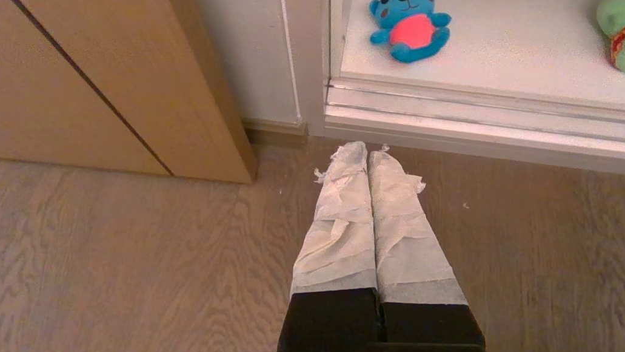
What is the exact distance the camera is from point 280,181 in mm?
780

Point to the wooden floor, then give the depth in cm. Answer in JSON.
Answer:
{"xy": [120, 267], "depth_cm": 72.3}

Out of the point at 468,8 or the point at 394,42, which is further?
the point at 468,8

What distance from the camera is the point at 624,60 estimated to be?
28.69 inches

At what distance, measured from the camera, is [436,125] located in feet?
2.427

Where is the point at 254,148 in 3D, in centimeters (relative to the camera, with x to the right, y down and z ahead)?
(-11.7, -5.7, 81.2)

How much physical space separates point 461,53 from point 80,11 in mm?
669

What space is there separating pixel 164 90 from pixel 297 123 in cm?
30.4

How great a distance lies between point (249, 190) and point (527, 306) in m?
0.544

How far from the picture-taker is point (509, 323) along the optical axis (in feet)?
2.160

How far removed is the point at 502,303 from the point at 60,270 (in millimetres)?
791

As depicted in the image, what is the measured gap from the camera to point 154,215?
2.497ft

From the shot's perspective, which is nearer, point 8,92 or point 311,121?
point 8,92

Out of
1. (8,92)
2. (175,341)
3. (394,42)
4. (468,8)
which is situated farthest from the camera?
(468,8)

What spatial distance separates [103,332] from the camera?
680mm

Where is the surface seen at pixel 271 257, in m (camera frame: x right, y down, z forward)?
(-0.073, 0.147, 0.720)

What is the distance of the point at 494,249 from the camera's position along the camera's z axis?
710 millimetres

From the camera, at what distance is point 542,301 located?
67.0 centimetres
